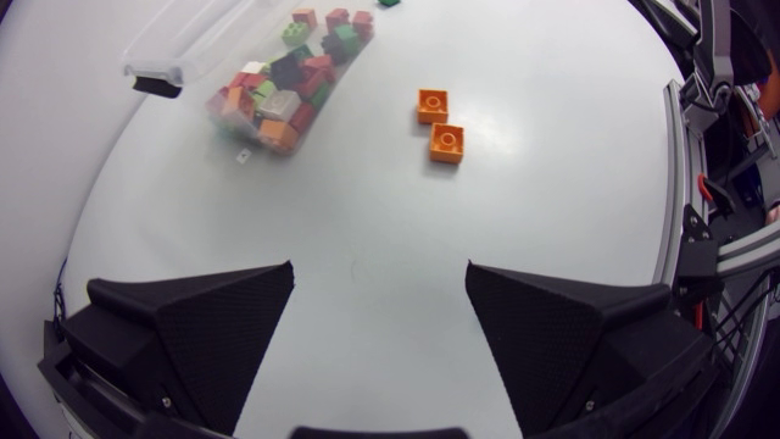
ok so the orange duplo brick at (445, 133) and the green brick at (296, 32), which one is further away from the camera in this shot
Of the two, the orange duplo brick at (445, 133) and the green brick at (296, 32), the farther is the orange duplo brick.
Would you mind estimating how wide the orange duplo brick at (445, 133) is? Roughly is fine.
The estimated width of the orange duplo brick at (445, 133) is 33 millimeters.
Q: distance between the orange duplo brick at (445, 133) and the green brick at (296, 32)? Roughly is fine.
The green brick at (296, 32) lies at a distance from the orange duplo brick at (445, 133) of about 166 millimeters.
